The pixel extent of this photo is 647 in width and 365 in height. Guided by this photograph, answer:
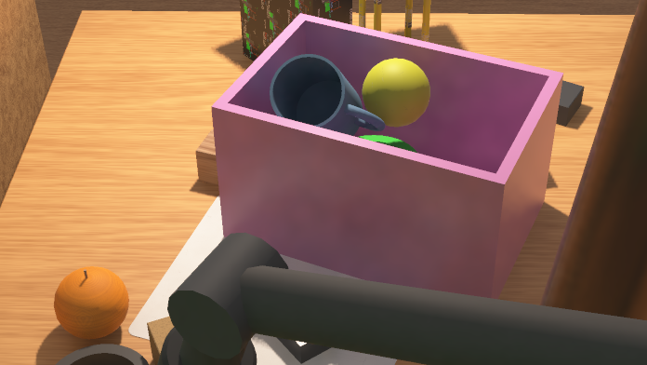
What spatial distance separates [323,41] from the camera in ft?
3.907

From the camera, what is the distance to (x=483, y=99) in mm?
1143

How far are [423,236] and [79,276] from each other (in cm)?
33.1

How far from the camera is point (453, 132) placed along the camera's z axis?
118.7cm

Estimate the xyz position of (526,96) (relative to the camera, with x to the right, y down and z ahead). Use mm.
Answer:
(212, -90, 1118)

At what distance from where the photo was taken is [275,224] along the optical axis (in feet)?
3.660

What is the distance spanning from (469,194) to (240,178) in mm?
249

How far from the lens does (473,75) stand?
3.713ft

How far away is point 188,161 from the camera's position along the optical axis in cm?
126.9

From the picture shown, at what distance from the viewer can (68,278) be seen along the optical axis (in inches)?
40.37

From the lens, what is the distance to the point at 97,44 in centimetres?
147.8

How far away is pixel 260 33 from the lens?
1.394 m

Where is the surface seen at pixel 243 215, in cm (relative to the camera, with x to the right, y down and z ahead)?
(-8.4, 3.5, 112.9)

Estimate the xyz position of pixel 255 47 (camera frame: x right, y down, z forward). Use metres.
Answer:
(-0.090, -0.178, 1.419)

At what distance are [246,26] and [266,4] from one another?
0.070 metres

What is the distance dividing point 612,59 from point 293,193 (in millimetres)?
577
